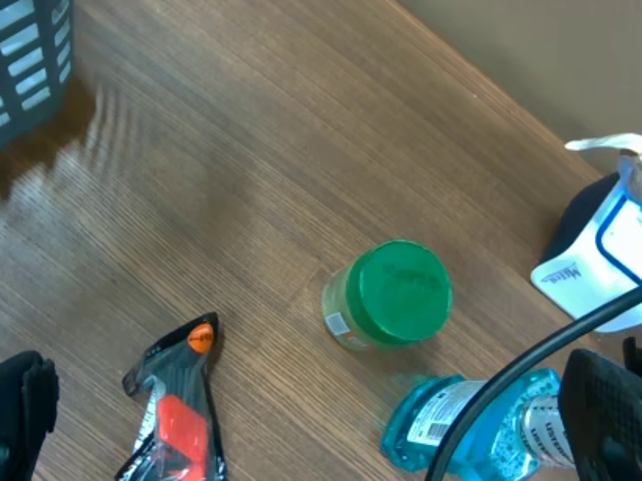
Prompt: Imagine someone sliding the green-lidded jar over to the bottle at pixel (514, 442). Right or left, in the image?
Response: right

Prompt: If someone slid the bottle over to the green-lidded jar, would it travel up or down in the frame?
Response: up

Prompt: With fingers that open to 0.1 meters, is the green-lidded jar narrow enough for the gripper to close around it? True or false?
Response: true

